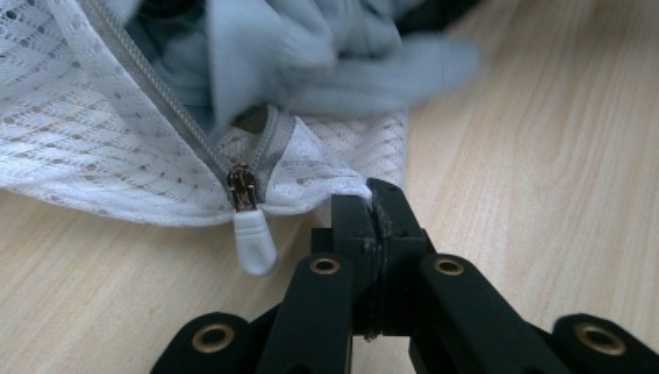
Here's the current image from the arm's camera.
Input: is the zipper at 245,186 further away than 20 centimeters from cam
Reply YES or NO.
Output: NO
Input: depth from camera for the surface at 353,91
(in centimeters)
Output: Its depth is about 11.5 centimeters.
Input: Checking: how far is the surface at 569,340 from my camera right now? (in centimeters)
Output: Roughly 5.4 centimeters from the viewpoint.
